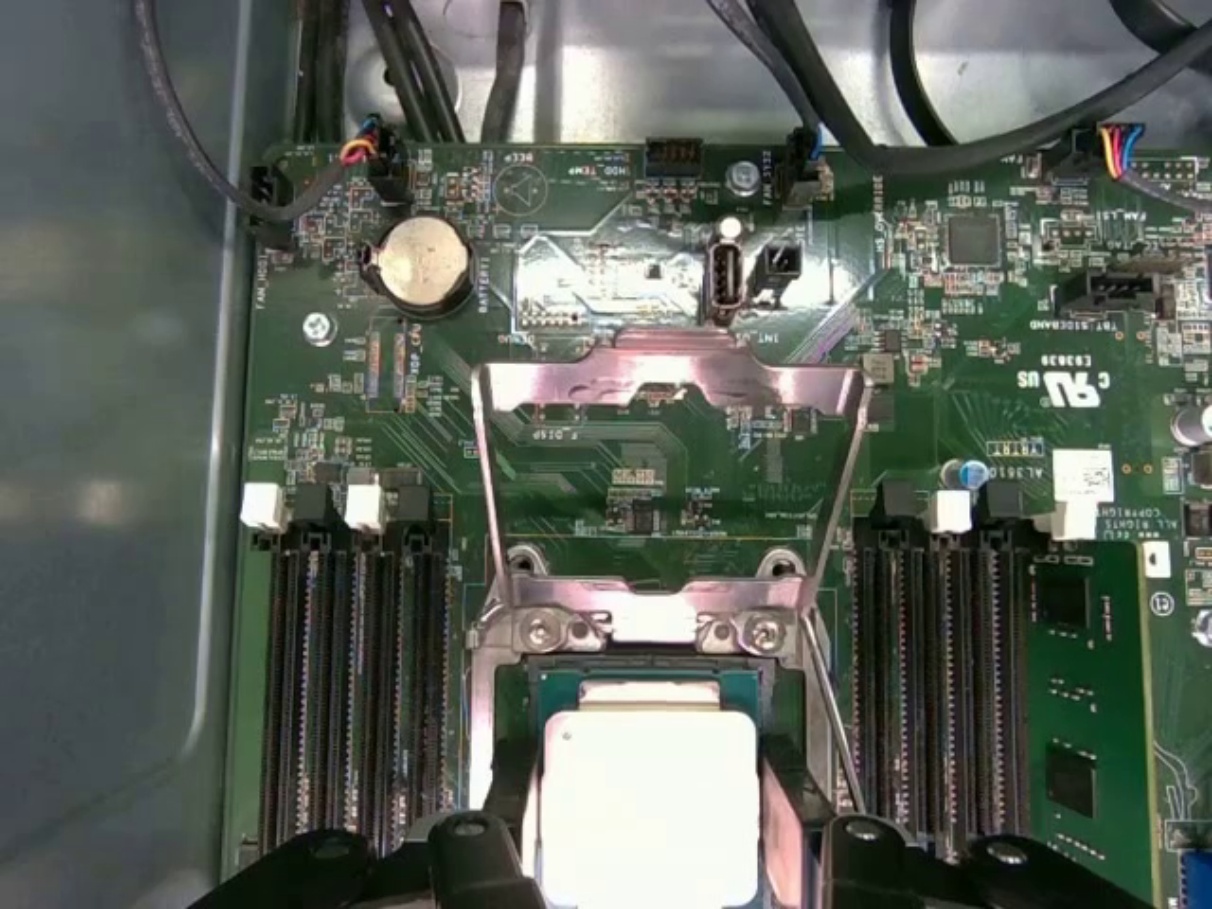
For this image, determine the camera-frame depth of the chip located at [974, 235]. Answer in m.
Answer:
About 0.168 m
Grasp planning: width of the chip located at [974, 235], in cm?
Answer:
About 1.2 cm
